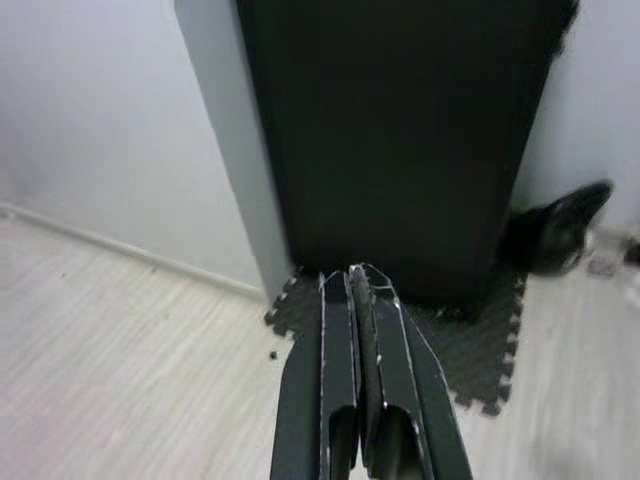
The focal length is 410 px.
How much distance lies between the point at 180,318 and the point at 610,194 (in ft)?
3.519

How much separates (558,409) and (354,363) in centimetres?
93.0

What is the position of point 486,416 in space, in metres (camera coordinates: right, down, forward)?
(0.323, 0.353, 0.803)

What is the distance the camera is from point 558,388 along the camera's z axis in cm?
85.0

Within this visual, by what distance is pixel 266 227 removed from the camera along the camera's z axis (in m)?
0.923

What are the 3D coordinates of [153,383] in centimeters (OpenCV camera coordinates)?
(-39.6, 34.3, 95.6)

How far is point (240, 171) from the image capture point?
31.67 inches

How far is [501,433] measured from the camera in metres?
0.791

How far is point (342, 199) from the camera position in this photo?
834 mm

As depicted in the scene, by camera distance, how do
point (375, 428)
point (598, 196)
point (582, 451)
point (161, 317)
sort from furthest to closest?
1. point (161, 317)
2. point (598, 196)
3. point (582, 451)
4. point (375, 428)

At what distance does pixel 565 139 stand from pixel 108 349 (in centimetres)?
120.3

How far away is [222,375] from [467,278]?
0.589 m

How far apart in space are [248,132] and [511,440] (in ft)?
2.538

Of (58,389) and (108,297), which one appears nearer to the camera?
(58,389)

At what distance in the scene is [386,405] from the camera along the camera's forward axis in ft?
0.218

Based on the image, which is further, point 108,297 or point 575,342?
point 108,297

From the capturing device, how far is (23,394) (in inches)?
38.53

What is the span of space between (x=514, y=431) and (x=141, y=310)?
93.6 cm

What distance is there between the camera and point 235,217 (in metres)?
0.852

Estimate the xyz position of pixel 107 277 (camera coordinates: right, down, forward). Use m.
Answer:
(-0.637, 0.119, 1.211)

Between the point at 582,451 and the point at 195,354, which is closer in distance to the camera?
the point at 582,451

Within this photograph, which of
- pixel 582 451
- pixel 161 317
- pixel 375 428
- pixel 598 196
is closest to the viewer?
pixel 375 428

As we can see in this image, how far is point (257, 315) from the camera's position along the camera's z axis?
1.044 meters
